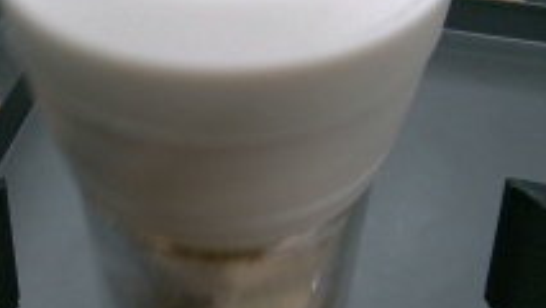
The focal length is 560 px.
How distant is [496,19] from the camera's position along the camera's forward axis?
0.30 metres

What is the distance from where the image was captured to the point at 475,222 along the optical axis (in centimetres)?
22.8

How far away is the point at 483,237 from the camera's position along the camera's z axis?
22.3cm

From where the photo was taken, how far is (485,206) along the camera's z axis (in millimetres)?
233
